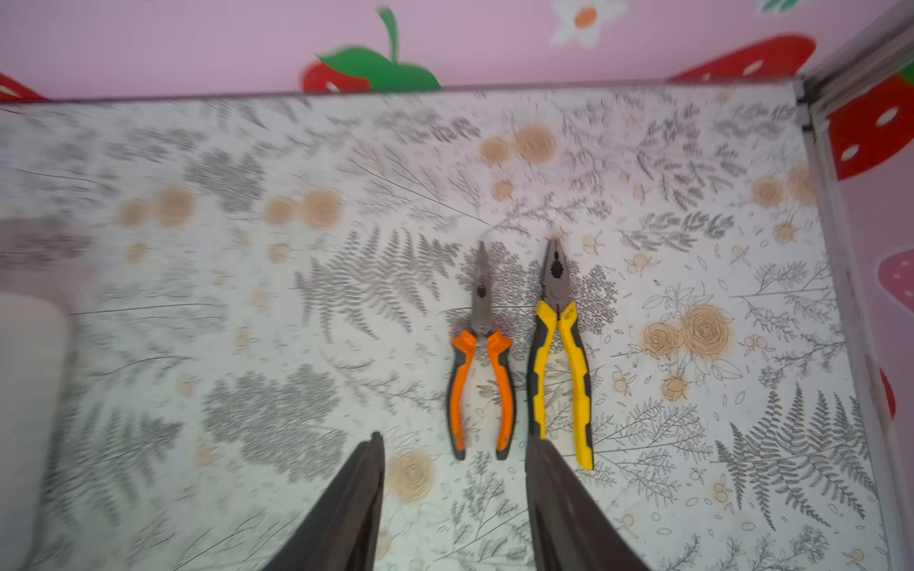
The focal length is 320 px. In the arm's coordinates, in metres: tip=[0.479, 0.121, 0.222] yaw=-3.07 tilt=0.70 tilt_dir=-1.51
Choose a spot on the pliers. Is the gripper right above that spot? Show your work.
Pliers: at (480, 318)
Going straight down, the gripper lands at: (449, 399)
Gap right in the picture ≈ 0.025 m
Gap up in the picture ≈ 0.061 m
Picture right, in the arm's axes = (cos(yaw), sin(yaw)) = (cos(-3.07), sin(-3.07)) = (-0.997, -0.072)
Picture up, in the arm's axes = (-sin(yaw), cos(yaw)) = (0.072, -0.997)
Move = gap right × picture right + gap up × picture up = 0.025 × (-0.997, -0.072) + 0.061 × (0.072, -0.997) = (-0.021, -0.063) m
New position = tip + move = (0.479, 0.121) + (-0.021, -0.063) = (0.458, 0.058) m
Length of the move = √((-0.021)² + (-0.063)²) = 0.066 m
Lined up (within 0.02 m)? 0.066 ≥ 0.02, so no
